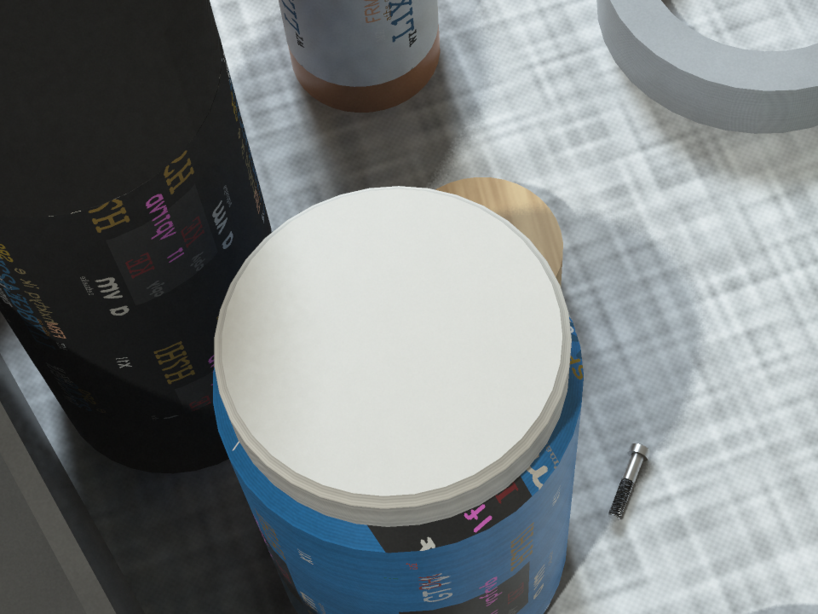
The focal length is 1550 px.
How far is the bolt at 628,479 from the jar at 402,406, in m? Roughly 0.145 meters.
Estimate how far from the lens the jar at 402,406 is. Answer in m. Looks like 0.323 meters.
Compute the norm of the vector from the spot at 479,426 to the spot at 548,381. Answer in m. It's about 0.018 meters.
How far away does the bolt at 628,479 sit from the point where this was shot, in m? Looks like 0.450 meters.
How far back from the lens is the spot at 479,426, in m? That's 0.320 meters.
